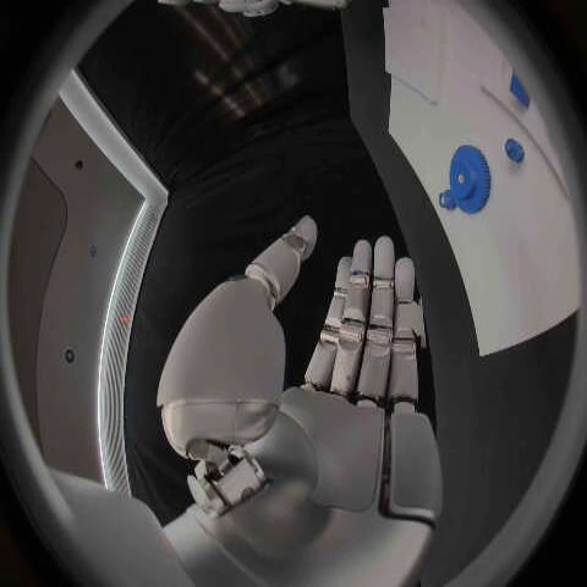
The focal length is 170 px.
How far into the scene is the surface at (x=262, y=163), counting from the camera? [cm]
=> 96.2 cm
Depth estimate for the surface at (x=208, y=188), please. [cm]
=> 107.1 cm
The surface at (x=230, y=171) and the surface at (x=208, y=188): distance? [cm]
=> 20.1 cm
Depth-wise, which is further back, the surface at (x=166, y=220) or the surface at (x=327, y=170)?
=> The surface at (x=166, y=220)
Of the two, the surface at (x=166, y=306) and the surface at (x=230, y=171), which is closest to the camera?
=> The surface at (x=166, y=306)
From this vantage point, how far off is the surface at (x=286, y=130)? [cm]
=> 100.1 cm
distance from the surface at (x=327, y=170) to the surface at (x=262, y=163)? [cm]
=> 44.9 cm
